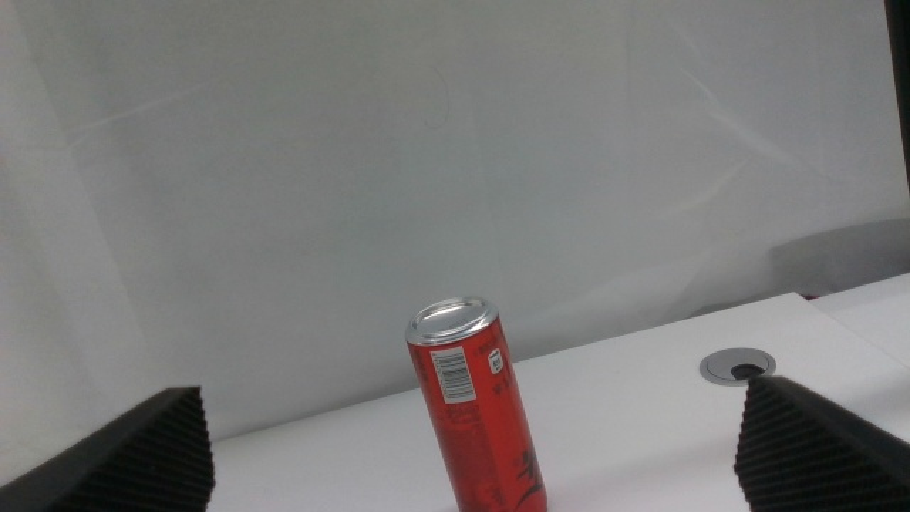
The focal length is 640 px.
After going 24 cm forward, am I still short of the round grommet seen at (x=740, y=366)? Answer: Yes.
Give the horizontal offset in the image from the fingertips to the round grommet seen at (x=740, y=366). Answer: Just about 213 mm right.
